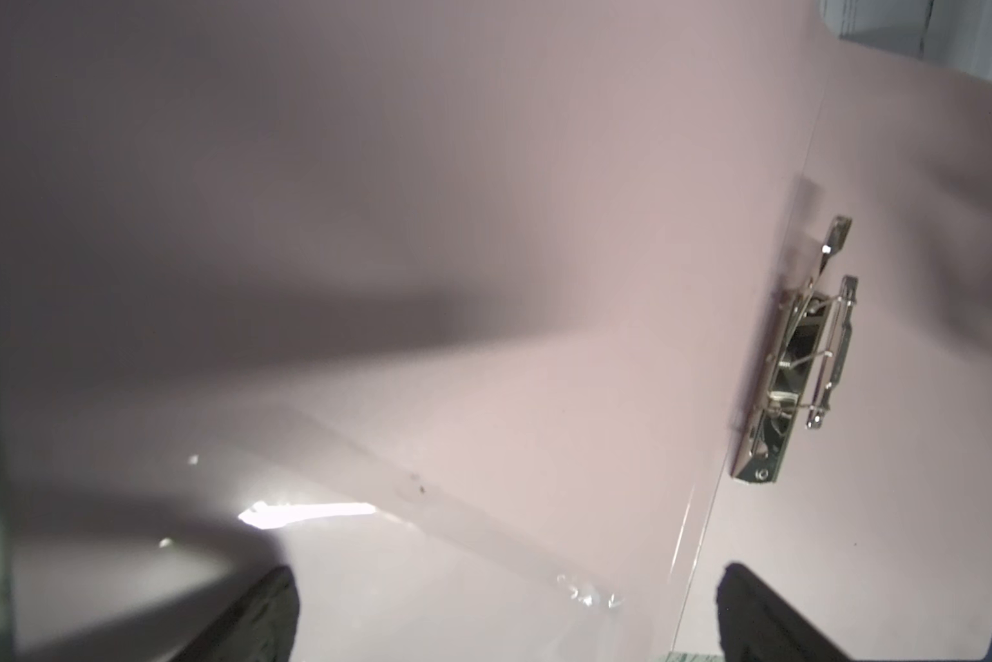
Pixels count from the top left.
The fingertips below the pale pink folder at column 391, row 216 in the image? Yes.
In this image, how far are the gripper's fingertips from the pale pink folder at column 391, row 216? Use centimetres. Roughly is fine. ~8 centimetres.
